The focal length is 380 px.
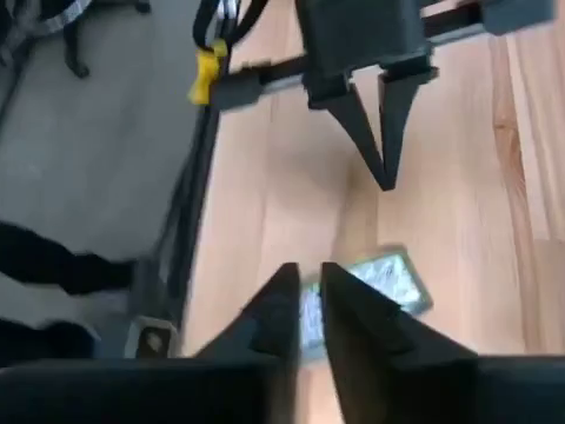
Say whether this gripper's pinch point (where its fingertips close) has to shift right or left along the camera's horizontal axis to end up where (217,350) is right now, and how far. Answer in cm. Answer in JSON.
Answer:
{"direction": "left", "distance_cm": 2.0}

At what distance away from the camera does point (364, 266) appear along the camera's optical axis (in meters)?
0.26

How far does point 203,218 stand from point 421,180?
0.537 ft

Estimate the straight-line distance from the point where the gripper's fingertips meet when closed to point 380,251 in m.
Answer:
0.16

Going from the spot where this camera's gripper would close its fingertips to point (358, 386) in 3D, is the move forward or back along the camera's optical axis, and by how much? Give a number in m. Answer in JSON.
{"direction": "back", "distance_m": 0.038}

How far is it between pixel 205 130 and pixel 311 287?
0.533ft

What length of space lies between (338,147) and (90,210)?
128.5 centimetres

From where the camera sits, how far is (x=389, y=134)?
0.23 meters

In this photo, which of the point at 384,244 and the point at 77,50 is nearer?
the point at 384,244

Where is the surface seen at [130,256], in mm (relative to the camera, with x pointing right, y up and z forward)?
(-496, -144, 1245)

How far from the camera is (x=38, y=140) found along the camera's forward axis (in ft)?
5.06

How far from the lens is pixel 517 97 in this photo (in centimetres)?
27.3

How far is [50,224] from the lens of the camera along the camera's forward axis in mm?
1374

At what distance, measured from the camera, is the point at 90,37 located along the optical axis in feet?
5.57

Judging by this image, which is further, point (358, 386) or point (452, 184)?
point (452, 184)

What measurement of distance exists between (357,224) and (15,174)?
1.67 meters

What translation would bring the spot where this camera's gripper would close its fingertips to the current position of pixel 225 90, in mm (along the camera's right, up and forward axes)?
(-42, 88, 109)

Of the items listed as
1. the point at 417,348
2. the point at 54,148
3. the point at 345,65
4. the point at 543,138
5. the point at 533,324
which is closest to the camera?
the point at 417,348

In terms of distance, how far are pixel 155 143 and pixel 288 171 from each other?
1.21 m

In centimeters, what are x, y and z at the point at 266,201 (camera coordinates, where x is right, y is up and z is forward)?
(-1.2, 0.8, 29.1)

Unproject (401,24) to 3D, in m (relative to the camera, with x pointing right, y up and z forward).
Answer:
(0.050, 0.079, 0.162)

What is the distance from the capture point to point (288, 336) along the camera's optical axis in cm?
6.6

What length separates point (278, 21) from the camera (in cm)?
35.5

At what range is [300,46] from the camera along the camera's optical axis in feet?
1.11

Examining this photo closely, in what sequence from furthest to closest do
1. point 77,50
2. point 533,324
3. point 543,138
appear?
point 77,50 → point 543,138 → point 533,324

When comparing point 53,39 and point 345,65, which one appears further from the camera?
point 53,39

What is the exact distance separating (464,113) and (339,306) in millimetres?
248
